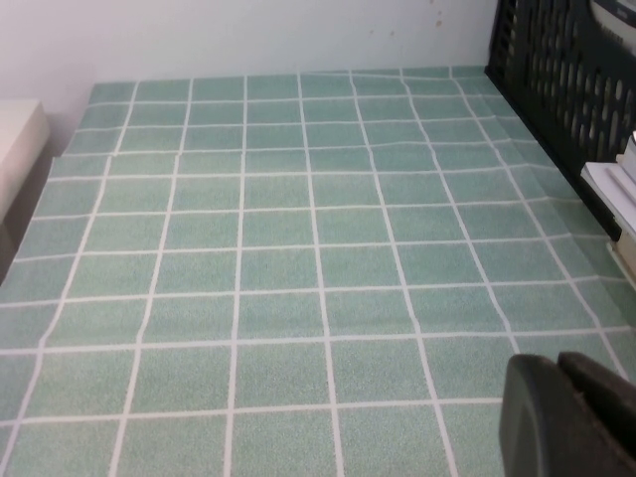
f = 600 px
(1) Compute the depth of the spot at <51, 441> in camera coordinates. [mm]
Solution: The spot at <51, 441> sits about 282 millimetres away.
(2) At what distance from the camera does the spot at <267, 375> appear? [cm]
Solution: 31.2 centimetres or so.
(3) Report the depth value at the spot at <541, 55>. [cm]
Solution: The spot at <541, 55> sits about 49.7 centimetres away.
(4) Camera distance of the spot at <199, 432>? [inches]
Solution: I'd say 11.2 inches.
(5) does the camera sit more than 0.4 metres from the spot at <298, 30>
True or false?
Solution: True
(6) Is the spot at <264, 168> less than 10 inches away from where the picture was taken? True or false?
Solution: False
